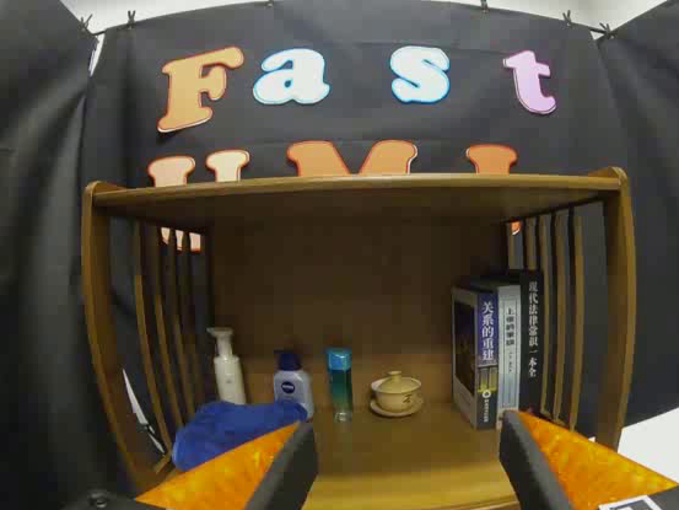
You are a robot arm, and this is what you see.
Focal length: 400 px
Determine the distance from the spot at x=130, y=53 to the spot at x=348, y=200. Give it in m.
Roughly 1.28 m in a straight line.

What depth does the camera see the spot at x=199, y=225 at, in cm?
59 cm, roughly.

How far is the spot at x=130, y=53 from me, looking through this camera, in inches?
That's 44 in.

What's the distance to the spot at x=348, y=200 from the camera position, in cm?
Maybe 44 cm.

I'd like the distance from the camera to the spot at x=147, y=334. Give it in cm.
Approximately 45 cm.

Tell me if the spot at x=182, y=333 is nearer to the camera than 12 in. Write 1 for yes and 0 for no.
0

